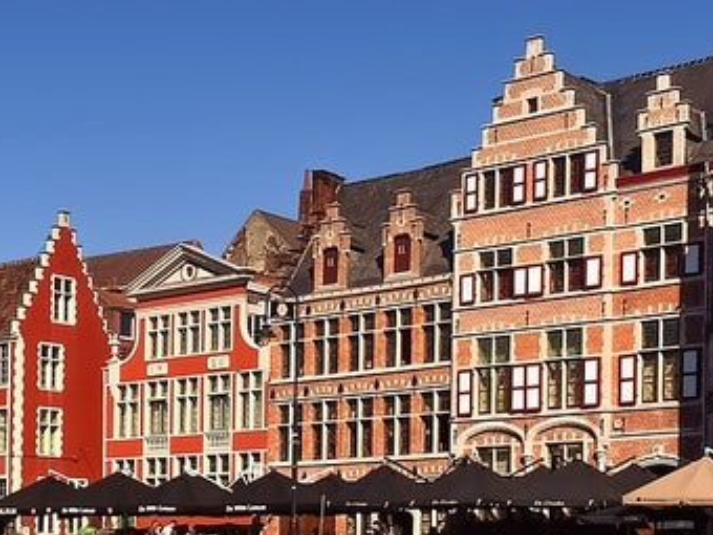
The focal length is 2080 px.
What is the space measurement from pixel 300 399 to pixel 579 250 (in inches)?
416

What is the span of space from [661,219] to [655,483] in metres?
12.3

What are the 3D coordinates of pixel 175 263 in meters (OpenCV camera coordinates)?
(-5.73, -0.13, 65.70)

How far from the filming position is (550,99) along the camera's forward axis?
55263mm

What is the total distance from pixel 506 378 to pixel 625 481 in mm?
12455

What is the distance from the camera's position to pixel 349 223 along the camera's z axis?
62.2 meters

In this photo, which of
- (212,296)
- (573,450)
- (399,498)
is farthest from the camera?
(212,296)

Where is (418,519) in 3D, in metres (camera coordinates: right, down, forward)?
(1.62, 6.68, 55.75)

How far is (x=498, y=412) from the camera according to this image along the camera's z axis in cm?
5574

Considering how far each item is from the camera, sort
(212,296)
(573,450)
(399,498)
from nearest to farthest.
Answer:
(399,498), (573,450), (212,296)

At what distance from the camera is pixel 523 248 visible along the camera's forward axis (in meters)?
55.5

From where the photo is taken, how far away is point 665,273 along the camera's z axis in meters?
52.7

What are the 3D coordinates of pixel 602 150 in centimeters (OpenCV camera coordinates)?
(624, -300, 5402)

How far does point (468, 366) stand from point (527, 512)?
8.81 metres

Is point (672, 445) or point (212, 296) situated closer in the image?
point (672, 445)

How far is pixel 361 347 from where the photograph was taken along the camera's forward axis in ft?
195

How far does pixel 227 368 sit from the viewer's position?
208ft

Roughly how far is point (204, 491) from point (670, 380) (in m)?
12.2

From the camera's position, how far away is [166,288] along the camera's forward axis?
65491 mm

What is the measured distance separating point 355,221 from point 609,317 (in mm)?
13359

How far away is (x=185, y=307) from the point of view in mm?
64935

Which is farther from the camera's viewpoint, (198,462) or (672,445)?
(198,462)

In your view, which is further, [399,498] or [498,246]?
[498,246]
